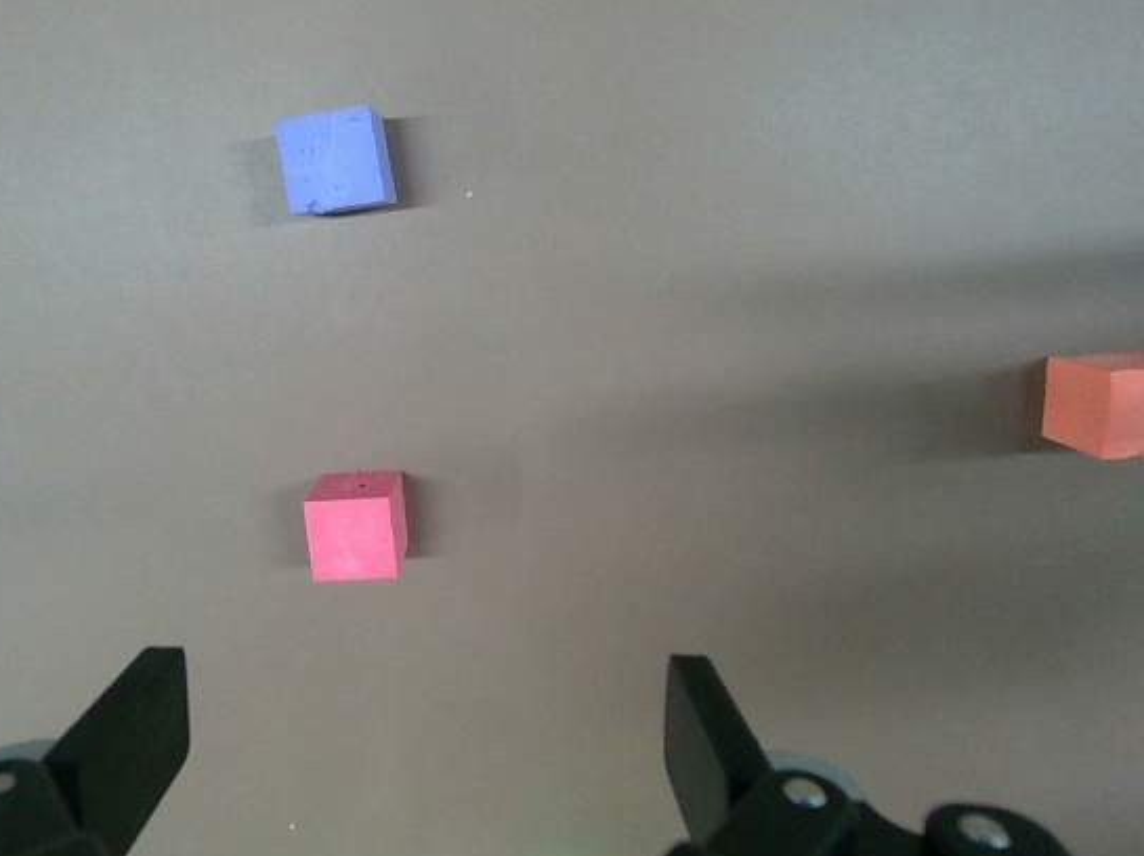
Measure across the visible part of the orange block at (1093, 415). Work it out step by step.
True span ≈ 6.8 cm
Endpoints: (1093, 355), (1093, 454)
Span in the image = 454 - 355 = 99 px
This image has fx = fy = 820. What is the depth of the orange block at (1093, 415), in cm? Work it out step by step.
Depth = focal length × true span / span in the image = 820 × 6.8 / 99 = 56.3 cm
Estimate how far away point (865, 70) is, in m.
0.54
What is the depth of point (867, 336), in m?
0.57
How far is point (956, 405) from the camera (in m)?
0.58
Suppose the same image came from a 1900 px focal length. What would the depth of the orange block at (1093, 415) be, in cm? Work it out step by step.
Depth = focal length × true span / span in the image = 1900 × 6.8 / 99 = 130.5 cm
